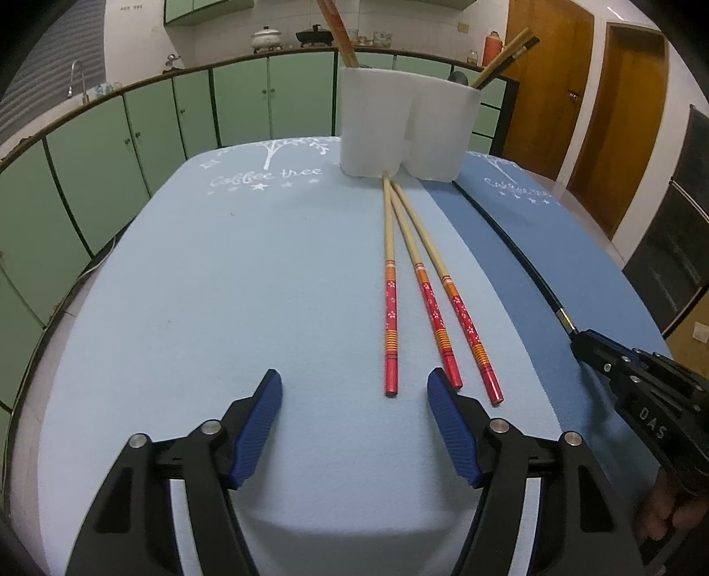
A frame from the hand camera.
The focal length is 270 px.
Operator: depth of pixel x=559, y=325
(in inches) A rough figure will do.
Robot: 6in
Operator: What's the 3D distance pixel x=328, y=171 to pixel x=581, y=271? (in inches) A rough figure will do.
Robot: 12in
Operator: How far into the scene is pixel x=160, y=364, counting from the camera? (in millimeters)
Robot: 121mm
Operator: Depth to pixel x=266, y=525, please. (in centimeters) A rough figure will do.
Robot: 8cm
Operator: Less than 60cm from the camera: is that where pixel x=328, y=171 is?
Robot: Yes
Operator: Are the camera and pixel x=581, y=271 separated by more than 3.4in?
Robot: Yes
